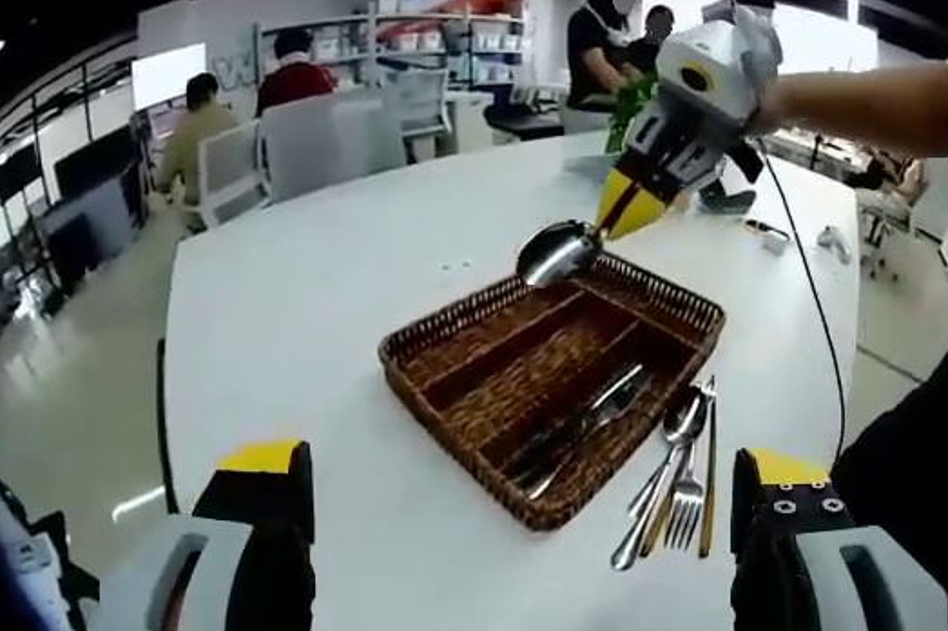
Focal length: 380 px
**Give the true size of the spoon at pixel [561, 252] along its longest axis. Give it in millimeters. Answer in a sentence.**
Based on the photo, the length of the spoon at pixel [561, 252] is estimated at 63 mm.

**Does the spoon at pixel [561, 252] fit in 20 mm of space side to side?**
no

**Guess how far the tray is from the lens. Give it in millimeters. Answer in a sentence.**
The range from the camera to the tray is 402 mm.

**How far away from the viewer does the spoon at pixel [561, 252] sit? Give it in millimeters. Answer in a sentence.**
Looking through the camera, the spoon at pixel [561, 252] is about 251 mm away.

